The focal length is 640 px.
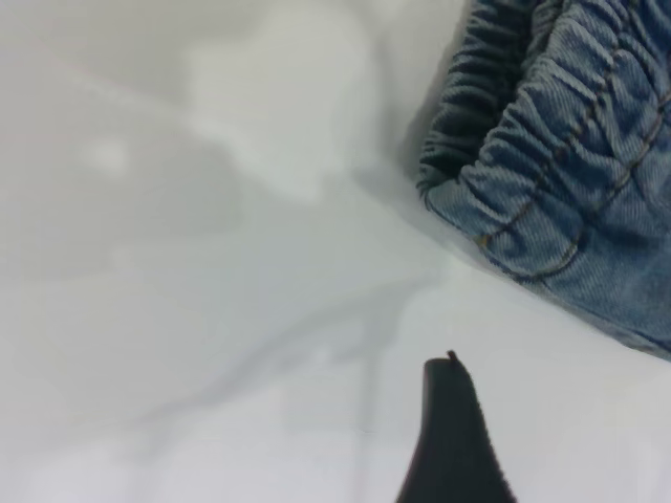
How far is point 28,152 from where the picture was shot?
0.149 meters

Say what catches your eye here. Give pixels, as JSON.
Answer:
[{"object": "ruffled waistband", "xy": [566, 147]}]

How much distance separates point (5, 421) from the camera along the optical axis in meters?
0.155

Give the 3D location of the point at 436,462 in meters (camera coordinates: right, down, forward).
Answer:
(0.013, 0.029, 0.090)

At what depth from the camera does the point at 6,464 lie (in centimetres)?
15.6

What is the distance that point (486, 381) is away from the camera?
20.2 centimetres

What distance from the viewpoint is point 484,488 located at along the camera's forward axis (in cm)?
8.4

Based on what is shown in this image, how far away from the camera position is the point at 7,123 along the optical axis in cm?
14.7

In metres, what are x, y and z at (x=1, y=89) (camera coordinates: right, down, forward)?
(-0.077, -0.038, 0.146)

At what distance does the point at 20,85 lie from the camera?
14.7 cm

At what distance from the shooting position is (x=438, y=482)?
85 mm
